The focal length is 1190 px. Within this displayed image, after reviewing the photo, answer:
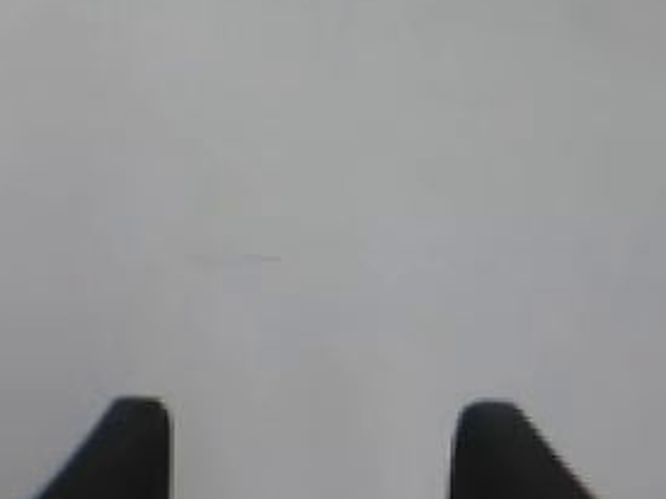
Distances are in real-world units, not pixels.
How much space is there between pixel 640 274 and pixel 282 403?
130 millimetres

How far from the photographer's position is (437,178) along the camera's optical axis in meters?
0.419

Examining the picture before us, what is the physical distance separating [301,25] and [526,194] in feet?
0.364

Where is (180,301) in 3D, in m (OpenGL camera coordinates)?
(-0.049, -0.016, -0.381)

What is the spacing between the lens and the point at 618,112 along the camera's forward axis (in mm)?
444

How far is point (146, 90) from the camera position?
429 mm

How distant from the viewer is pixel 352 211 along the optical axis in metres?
0.407

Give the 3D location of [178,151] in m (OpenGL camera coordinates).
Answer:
(-0.054, 0.034, -0.415)

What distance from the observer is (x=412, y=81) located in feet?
1.458

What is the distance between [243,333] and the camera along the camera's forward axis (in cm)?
37.7

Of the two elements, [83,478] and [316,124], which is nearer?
[83,478]

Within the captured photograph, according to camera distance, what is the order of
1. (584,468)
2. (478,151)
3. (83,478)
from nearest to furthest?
(83,478), (584,468), (478,151)

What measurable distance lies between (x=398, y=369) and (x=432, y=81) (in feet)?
0.406

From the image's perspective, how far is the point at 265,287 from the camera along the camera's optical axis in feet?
1.270

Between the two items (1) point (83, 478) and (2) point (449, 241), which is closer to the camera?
(1) point (83, 478)

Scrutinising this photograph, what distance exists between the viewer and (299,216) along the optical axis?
404 mm

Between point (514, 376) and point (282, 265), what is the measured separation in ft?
0.269

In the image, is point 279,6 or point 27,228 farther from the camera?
point 279,6

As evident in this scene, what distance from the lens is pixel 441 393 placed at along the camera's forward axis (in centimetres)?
37.1

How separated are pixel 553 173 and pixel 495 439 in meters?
0.324

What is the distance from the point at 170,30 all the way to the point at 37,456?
176mm

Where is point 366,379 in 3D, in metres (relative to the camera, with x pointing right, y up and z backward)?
(0.010, -0.039, -0.371)

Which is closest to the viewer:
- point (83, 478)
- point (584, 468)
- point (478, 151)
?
point (83, 478)
